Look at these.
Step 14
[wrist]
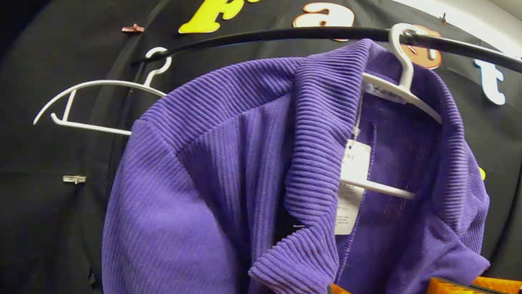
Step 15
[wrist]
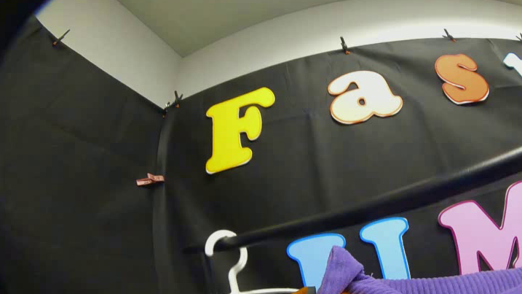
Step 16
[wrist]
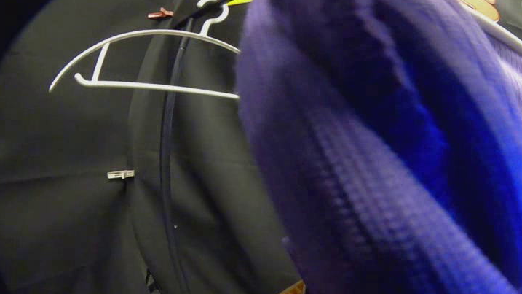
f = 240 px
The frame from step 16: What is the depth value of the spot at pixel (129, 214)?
71.1 centimetres

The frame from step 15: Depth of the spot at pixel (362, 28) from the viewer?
119.7 centimetres

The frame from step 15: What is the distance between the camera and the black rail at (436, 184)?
11.0 centimetres

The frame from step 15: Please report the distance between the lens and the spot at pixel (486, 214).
33.6 centimetres

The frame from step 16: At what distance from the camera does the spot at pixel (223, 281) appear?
67.6 centimetres

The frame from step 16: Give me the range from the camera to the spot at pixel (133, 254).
71.2 centimetres

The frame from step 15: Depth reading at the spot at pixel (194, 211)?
75.0 centimetres

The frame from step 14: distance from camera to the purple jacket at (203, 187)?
14.8 centimetres

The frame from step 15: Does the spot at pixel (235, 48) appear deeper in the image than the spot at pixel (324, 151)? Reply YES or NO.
YES

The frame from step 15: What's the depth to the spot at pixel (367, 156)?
59.8 centimetres

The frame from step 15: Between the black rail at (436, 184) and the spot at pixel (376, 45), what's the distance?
92.1 centimetres

